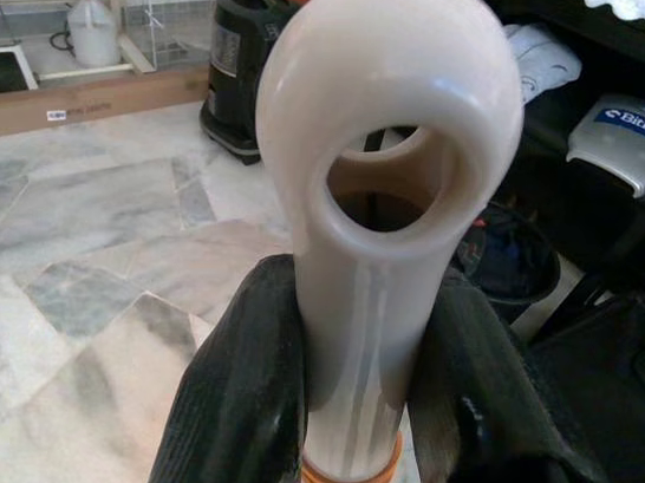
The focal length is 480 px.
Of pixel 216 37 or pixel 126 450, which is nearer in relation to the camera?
pixel 126 450

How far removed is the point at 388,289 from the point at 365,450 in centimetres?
4.7

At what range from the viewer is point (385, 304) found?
0.07m

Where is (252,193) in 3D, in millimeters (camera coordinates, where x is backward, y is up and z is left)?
(-1277, 129, 188)

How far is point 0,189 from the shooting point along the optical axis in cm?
112.2

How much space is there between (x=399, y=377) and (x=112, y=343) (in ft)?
3.08

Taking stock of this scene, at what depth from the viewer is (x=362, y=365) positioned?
2.96 inches

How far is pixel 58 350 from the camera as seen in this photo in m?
0.88

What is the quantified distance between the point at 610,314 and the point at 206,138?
3.630 ft

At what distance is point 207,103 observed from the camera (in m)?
1.36

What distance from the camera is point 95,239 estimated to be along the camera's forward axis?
1.07 m

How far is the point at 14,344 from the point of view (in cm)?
86.9

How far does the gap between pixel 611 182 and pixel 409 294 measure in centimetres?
85.1

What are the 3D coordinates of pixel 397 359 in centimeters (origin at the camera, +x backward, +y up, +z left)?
(-7.6, -1.9, -1.2)

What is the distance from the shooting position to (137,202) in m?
1.17

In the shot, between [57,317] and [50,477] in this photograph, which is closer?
[50,477]

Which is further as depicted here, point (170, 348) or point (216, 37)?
point (216, 37)
